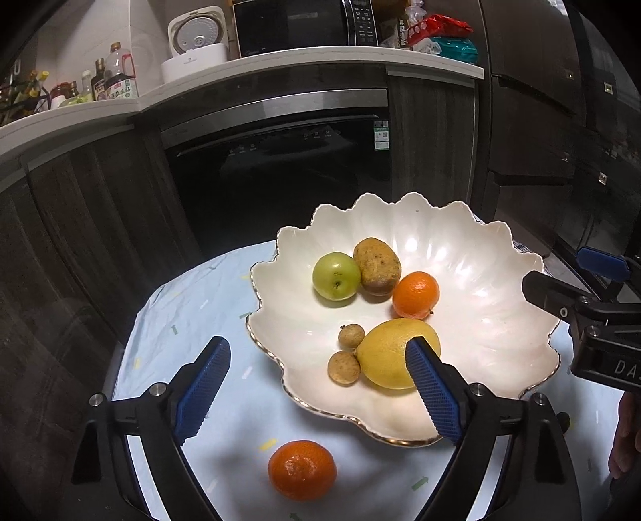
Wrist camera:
- farther of the pale blue cloth near 192,305 and the lemon near 390,353: pale blue cloth
- the lemon near 390,353 to the scalloped white bowl near 472,305 dist (m): 0.14
- farther-by the spot at 187,267 vs the loose tangerine near 302,470 (m): 0.55
- the scalloped white bowl near 472,305 observed depth (m): 0.23
- estimated depth of the spot at 319,148 (m): 0.58
- range to the spot at 350,328 (m): 0.20
- dist the pale blue cloth near 192,305 to the spot at 300,345 (m): 0.17
- depth of the spot at 507,293 (m): 0.20
